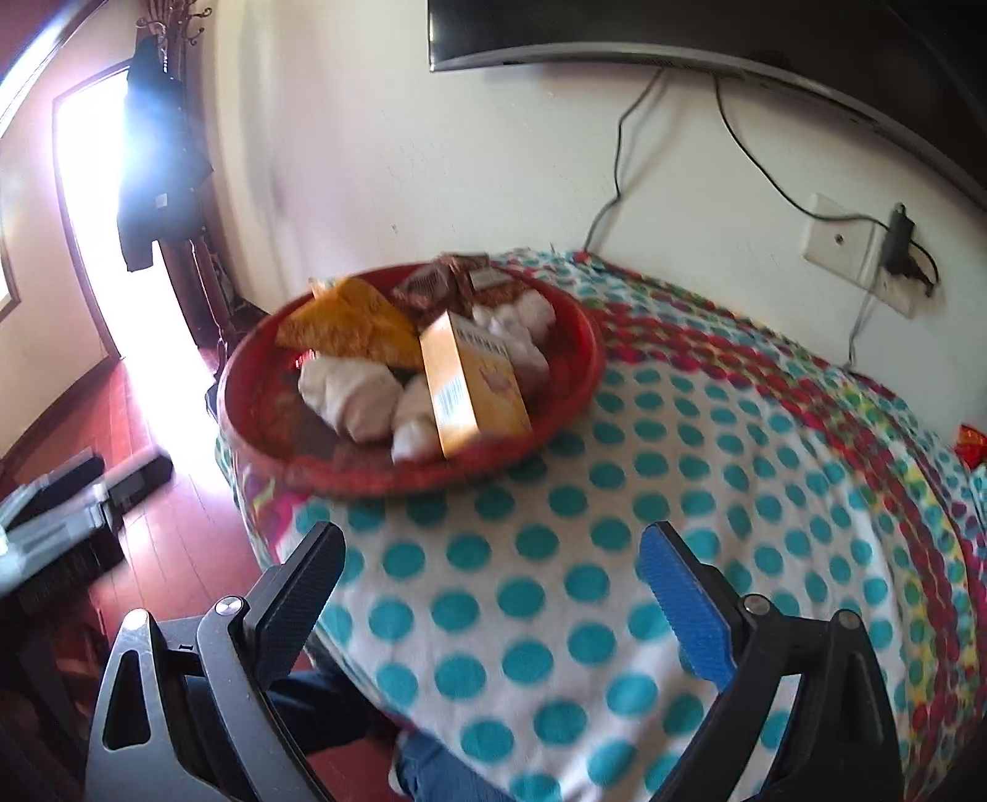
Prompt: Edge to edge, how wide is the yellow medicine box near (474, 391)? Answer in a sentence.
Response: The real-world width of the yellow medicine box near (474, 391) is close to 54 millimeters.

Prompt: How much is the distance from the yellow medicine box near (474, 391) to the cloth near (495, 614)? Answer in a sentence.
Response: distance from the yellow medicine box near (474, 391) to the cloth near (495, 614) is roughly 117 millimeters

